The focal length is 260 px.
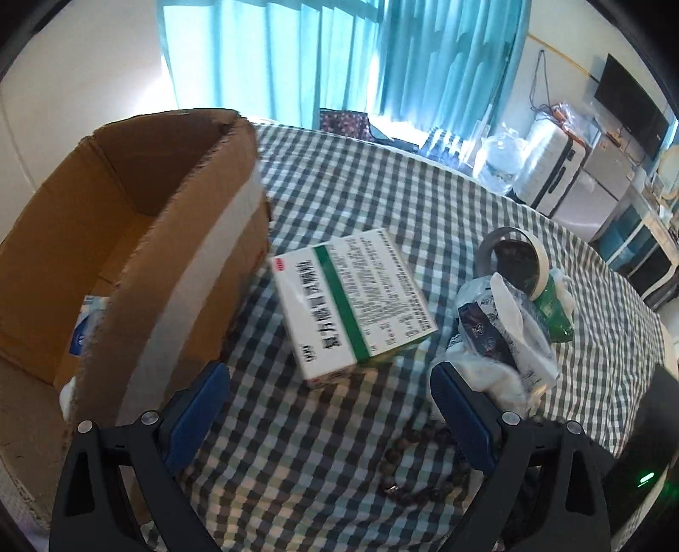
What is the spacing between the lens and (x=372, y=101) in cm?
148.9

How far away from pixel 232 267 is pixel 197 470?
164 mm

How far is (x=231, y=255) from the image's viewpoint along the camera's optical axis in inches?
6.27

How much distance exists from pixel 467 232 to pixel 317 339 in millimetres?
245

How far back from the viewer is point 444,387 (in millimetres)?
94

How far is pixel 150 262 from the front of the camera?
0.089 meters

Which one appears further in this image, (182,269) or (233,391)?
(233,391)

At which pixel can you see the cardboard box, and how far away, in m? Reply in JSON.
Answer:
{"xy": [127, 238], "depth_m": 0.251}

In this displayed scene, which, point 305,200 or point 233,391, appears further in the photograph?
point 305,200

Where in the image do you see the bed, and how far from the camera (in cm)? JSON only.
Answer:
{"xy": [382, 183], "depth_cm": 30.5}

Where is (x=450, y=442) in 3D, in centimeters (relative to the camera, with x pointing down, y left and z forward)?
(12.4, -10.0, 17.3)

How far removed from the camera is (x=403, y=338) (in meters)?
0.129

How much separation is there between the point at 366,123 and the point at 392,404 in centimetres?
161.0

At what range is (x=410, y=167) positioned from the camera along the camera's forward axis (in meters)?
0.315

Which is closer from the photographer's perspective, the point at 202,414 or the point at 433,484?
the point at 202,414

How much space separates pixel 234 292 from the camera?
0.179 m

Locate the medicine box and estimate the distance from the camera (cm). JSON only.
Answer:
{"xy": [352, 297], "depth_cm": 13.8}

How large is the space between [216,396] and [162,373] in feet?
0.137

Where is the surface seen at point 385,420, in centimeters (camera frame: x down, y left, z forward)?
(10.0, -4.3, 18.3)

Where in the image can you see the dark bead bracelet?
(425, 467)

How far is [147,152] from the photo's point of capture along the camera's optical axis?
17.2cm
